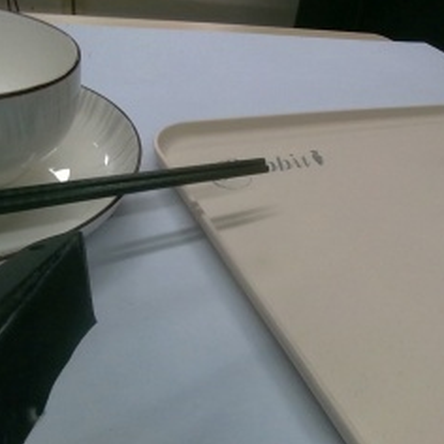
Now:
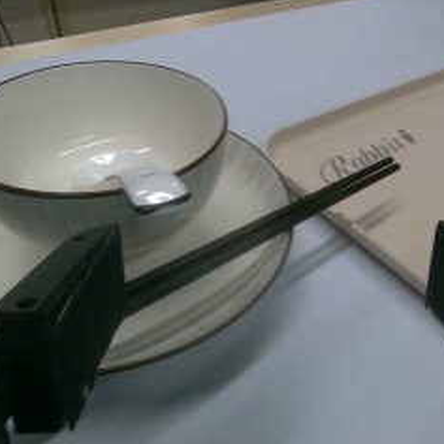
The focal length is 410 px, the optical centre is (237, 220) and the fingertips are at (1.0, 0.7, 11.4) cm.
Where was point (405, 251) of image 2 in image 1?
[253, 256]
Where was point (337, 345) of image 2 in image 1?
[134, 325]
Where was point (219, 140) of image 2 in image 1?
[51, 82]
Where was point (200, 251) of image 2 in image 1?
out of view
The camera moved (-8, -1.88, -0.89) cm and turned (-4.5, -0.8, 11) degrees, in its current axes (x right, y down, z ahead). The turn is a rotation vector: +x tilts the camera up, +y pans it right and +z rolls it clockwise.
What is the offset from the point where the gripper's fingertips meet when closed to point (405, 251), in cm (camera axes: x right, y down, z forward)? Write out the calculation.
In image 1: (253, 256)
Lens distortion: small
With the camera's turn undone = (253, 256) rotated by (4.5, 0.8, -11) degrees = (262, 220)
Parallax in x = 262 - 405 = -143 px
Pixels from centre = 262 - 237 = 25 px
Depth = (focal length × move right - pixels from centre × move ahead) / parallax = (410 × (-8) - 25 × (-0.89)) / (-143) = (-3280 - (-22.25)) / (-143) = -3257.75 / (-143) = 22.8 cm
Right of the camera = (x - centre x) × depth / focal length = (405 - 237) × 22.8 / 410 = 9.3 cm
Down from the camera = (y - centre y) × depth / focal length = (251 - 220) × 22.8 / 410 = 1.7 cm
From the fingertips = (right, down, depth) - fingertips = (9.3, 1.7, 22.8) - (1.0, 0.7, 11.4) = (8.3, 1.0, 11.4) cm
Between the fingers? no
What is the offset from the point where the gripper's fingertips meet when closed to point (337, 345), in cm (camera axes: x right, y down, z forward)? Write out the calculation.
In image 1: (134, 325)
Lens distortion: small
With the camera's turn undone = (134, 325) rotated by (4.5, 0.8, -11) degrees = (160, 308)
Parallax in x = 160 - 337 = -177 px
Pixels from centre = 160 - 237 = -77 px
Depth = (focal length × move right - pixels from centre × move ahead) / parallax = (410 × (-8) - (-77) × (-0.89)) / (-177) = (-3280 - 68.53) / (-177) = -3348.53 / (-177) = 18.9 cm
Right of the camera = (x - centre x) × depth / focal length = (337 - 237) × 18.9 / 410 = 4.6 cm
Down from the camera = (y - centre y) × depth / focal length = (345 - 220) × 18.9 / 410 = 5.8 cm
From the fingertips = (right, down, depth) - fingertips = (4.6, 5.8, 18.9) - (1.0, 0.7, 11.4) = (3.6, 5.1, 7.5) cm
Between the fingers? no
